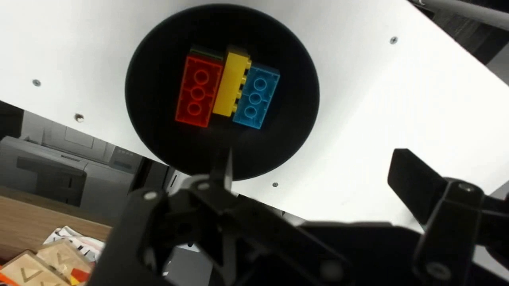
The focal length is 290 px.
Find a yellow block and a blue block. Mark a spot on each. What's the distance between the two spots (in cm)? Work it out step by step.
Yellow block: pixel (237, 64), depth: about 27.2 cm
Blue block: pixel (259, 88), depth: about 29.5 cm
Gap across the image: about 2.7 cm
Depth gap = 29.5 - 27.2 = 2.3 cm
Distance = sqrt(gap across the image^2 + depth gap^2) = sqrt(2.7^2 + 2.3^2) = 3.5 cm
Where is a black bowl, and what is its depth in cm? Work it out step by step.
Pixel: (211, 26)
Opposite edges: (126, 80), (318, 101)
Span in the image = sqrt((318 - 126)^2 + (101 - 80)^2) = 193 px
Actual span: about 18.1 cm
Distance from the camera = focal length * actual span / span in the image = 290 * 18.1 / 193 = 27.2 cm
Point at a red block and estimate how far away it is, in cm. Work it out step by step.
Pixel: (204, 68)
Opposite edges: (181, 86), (216, 94)
Span in the image = sqrt((216 - 181)^2 + (94 - 86)^2) = 36 px
Actual span: about 3.3 cm
Distance from the camera = focal length * actual span / span in the image = 290 * 3.3 / 36 = 26.6 cm
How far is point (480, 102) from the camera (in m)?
0.35
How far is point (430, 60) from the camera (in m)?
0.32
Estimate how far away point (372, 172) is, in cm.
40.6
